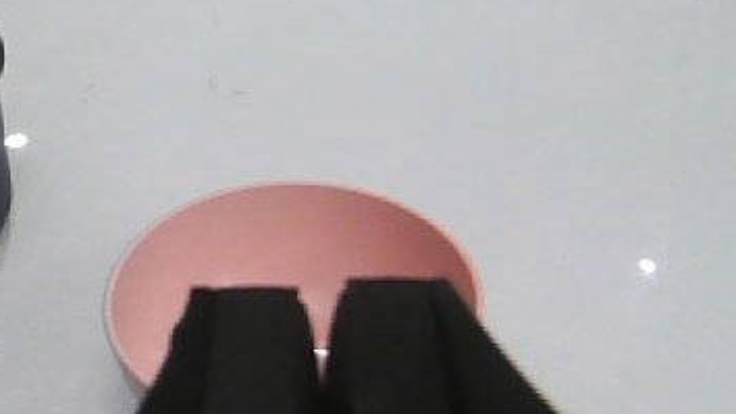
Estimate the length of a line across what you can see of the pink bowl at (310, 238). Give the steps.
Physical size ≈ 13.5 cm
Edges: (106, 303), (454, 241)
Apparent size = √((454 - 106)² + (303 - 241)²) = 353 px
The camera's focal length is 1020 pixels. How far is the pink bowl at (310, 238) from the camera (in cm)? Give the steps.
Distance = focal length · physical size / apparent size = 1020 · 13.5 / 353 = 39.0 cm
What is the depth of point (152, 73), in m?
0.640
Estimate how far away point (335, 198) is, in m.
0.433
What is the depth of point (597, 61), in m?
0.661
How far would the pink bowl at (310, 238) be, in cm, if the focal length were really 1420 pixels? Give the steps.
Distance = focal length · physical size / apparent size = 1420 · 13.5 / 353 = 54.3 cm
